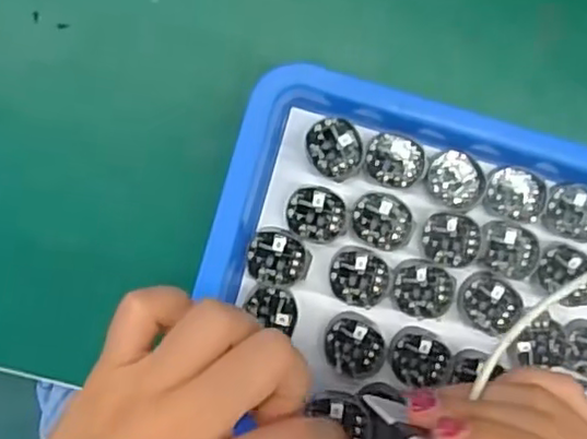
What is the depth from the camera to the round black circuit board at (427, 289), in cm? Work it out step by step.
Opposite edges: (391, 289), (455, 289)
True size across the view ≈ 2.9 cm
Size in the image = 455 - 391 = 64 px
Focal length ≈ 670 px
Depth = focal length * true size / size in the image = 670 * 2.9 / 64 = 30.4 cm
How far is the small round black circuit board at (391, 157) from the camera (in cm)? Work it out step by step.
Opposite edges: (364, 160), (425, 160)
True size across the view ≈ 2.8 cm
Size in the image = 425 - 364 = 61 px
Depth = focal length * true size / size in the image = 670 * 2.8 / 61 = 30.8 cm
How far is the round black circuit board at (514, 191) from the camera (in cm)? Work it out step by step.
Opposite edges: (486, 186), (546, 201)
True size across the view ≈ 2.9 cm
Size in the image = sqrt((546 - 486)^2 + (201 - 186)^2) = 62 px
Depth = focal length * true size / size in the image = 670 * 2.9 / 62 = 31.3 cm
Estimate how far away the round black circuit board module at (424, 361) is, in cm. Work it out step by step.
Opposite edges: (389, 357), (451, 357)
True size across the view ≈ 2.9 cm
Size in the image = 451 - 389 = 62 px
Depth = focal length * true size / size in the image = 670 * 2.9 / 62 = 31.3 cm
